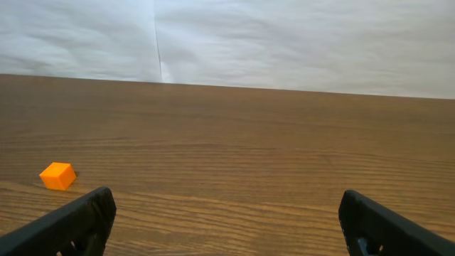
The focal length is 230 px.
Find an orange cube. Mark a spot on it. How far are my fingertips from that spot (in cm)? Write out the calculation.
Where the fingertips would meet: pixel (227, 202), depth ≈ 9.9 cm
Orange cube: pixel (57, 176), depth ≈ 30.9 cm
Ahead = object depth − fingertip depth = 30.9 − 9.9 = 21.0 cm
Right of the fingertips ≈ -22.6 cm
Down from the fingertips ≈ 3.1 cm
Distance = √(ahead² + right² + down²) = √(21.0² + (-22.6)² + 3.1²) = 31.0 cm
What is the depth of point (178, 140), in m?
0.426
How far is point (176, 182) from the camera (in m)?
0.339
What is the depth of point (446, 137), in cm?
45.9
